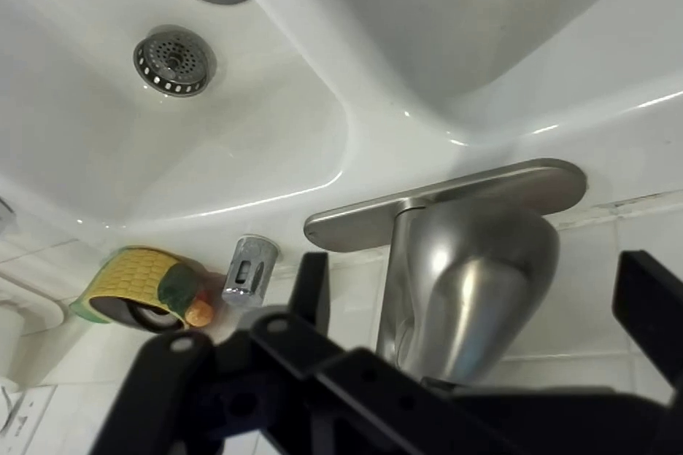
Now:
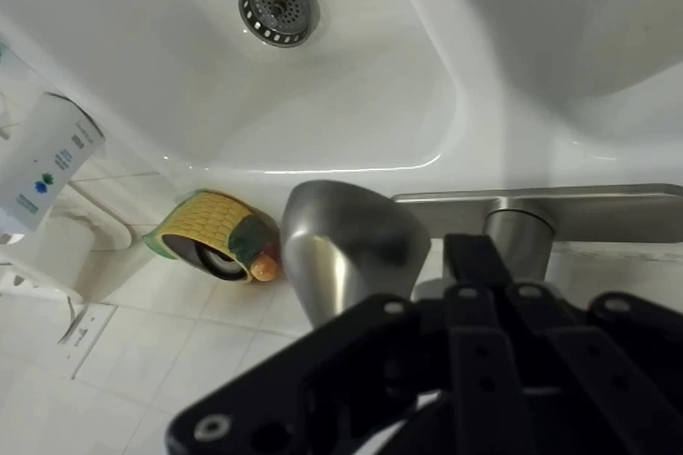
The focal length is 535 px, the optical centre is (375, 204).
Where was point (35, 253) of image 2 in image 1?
out of view
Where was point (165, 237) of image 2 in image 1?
[92, 301]
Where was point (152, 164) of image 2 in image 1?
[69, 231]
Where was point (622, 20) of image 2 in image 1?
[481, 23]
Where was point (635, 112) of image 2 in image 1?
[502, 101]
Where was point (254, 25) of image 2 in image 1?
[153, 80]
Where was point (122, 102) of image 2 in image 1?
[27, 173]
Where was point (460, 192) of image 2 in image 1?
[368, 202]
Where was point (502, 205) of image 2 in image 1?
[406, 205]
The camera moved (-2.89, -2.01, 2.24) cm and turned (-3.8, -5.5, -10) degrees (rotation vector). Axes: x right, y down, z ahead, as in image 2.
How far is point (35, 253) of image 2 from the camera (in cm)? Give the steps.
Same point in image 1: out of view, so can't triangulate
Estimated depth ≈ 76.3 cm
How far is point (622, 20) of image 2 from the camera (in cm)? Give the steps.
Same point in image 1: (481, 23)
Lens distortion: small
Without the rotation = (481, 23) rotated by (3.8, 5.5, 10) degrees = (574, 4)
Disparity in x = 574 − 622 = -48 px
Pixels from centre = 574 − 375 = 199 px
Depth = (focal length × move right − pixels from centre × move ahead) / disparity = (535 × (-2.89) − 199 × 2.24) / (-48) = (-1546.15 − 445.76) / (-48) = -1991.91 / (-48) = 41.5 cm
